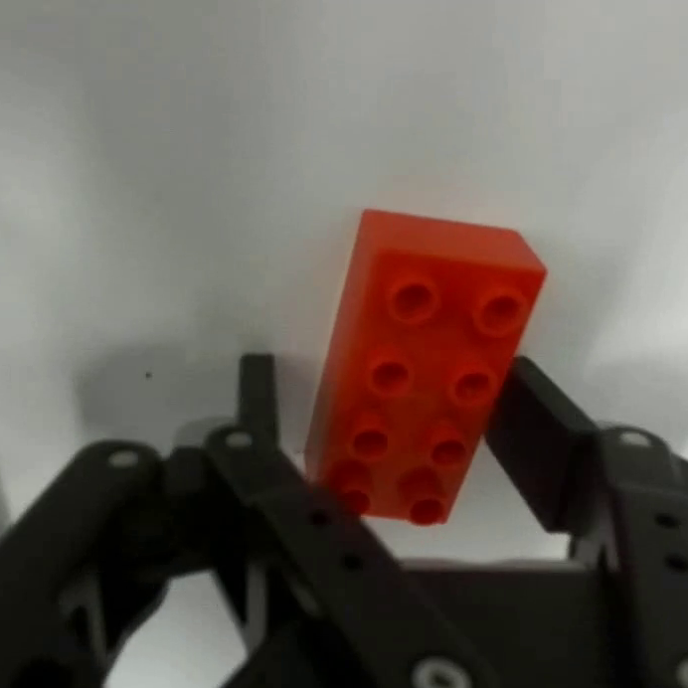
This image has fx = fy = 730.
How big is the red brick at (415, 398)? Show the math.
Physical size ≈ 6.5 cm
Edge pixels: (386, 517), (459, 223)
Size in pixels = √((459 - 386)² + (517 - 223)²) = 303 px
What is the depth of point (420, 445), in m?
0.15
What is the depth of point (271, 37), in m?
0.12
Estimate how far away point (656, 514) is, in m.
0.10
